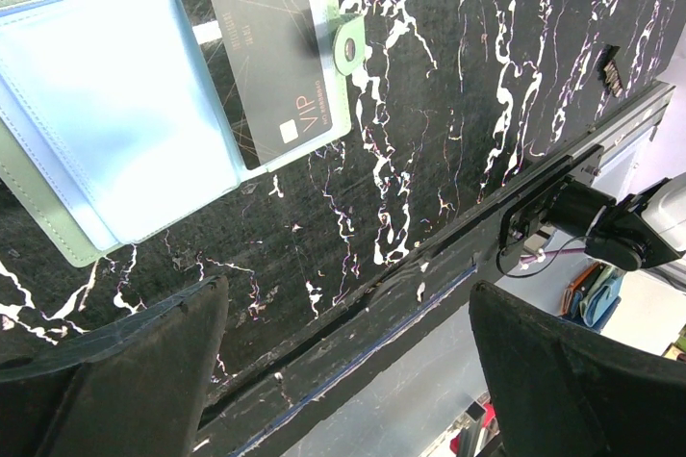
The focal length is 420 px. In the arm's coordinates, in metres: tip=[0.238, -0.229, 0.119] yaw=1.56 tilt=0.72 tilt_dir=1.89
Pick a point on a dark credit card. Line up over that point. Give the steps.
Dark credit card: at (268, 29)
Where the gripper would land: (228, 180)
Offset right in the image ~ 0.030 m
Offset up in the image ~ 0.065 m
Image right, in the arm's axes = (cos(yaw), sin(yaw)) = (cos(1.56), sin(1.56)) = (0.011, 1.000)
Image up, in the arm's axes = (-sin(yaw), cos(yaw)) = (-1.000, 0.011)
Move = offset right * image right + offset up * image up = 0.030 * (0.011, 1.000) + 0.065 * (-1.000, 0.011) = (-0.065, 0.031) m
Goal = tip + move = (0.238, -0.229) + (-0.065, 0.031) = (0.173, -0.198) m
Distance to move = sqrt((-0.065)**2 + 0.031**2) = 0.072 m
Lined up before moving (within 0.02 m)? 0.072 >= 0.02, so no
